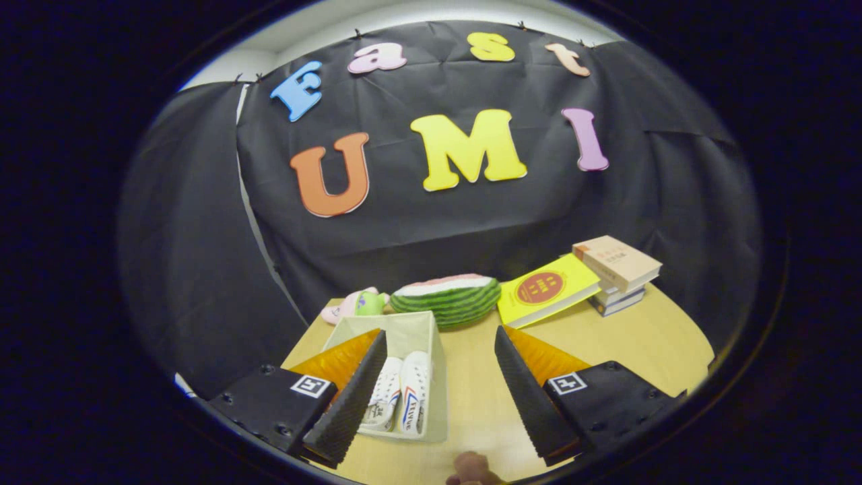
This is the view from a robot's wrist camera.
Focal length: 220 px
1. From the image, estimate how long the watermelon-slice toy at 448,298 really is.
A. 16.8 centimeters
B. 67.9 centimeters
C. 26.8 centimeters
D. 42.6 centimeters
C
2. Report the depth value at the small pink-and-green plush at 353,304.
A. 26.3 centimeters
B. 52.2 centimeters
B
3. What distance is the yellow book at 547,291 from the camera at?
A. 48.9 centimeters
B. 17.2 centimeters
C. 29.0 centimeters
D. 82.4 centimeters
A
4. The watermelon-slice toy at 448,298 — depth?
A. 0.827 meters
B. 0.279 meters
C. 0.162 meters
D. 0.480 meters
D
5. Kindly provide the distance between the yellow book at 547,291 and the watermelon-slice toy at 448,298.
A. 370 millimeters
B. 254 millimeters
B
